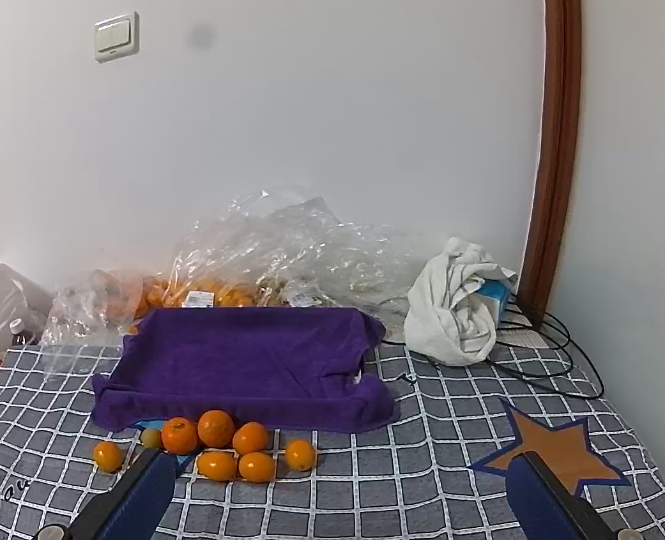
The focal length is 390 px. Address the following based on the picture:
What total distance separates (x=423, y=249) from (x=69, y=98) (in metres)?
0.749

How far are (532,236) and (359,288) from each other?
0.378m

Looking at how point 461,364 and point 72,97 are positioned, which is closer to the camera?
point 461,364

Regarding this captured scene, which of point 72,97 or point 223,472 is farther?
point 72,97

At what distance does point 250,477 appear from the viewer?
1.121ft

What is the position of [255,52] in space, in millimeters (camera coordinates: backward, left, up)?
(-597, 131, 381)

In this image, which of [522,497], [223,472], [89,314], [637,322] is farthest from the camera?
[89,314]

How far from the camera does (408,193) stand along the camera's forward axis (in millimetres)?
709

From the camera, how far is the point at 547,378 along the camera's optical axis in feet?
1.619

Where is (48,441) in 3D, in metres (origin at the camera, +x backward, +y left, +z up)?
(-0.366, 0.365, -0.196)

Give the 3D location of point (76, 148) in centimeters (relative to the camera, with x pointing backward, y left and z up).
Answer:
(-62.8, 49.4, 26.1)

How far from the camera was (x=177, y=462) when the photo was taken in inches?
14.42

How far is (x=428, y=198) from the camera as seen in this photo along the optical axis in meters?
0.712

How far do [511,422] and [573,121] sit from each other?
1.802 feet

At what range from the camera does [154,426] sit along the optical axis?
0.408 m

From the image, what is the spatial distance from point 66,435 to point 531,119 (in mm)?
909

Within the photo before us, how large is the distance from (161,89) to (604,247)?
2.632 feet

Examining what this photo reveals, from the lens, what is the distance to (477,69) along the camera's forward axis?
2.028 feet

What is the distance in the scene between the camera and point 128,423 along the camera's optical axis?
1.337 feet

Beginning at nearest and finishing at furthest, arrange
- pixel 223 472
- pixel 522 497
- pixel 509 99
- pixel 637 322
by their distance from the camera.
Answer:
pixel 522 497, pixel 223 472, pixel 637 322, pixel 509 99

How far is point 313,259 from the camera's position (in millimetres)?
678

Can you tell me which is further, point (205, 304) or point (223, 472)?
point (205, 304)

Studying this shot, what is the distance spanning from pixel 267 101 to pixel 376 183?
24.3 centimetres
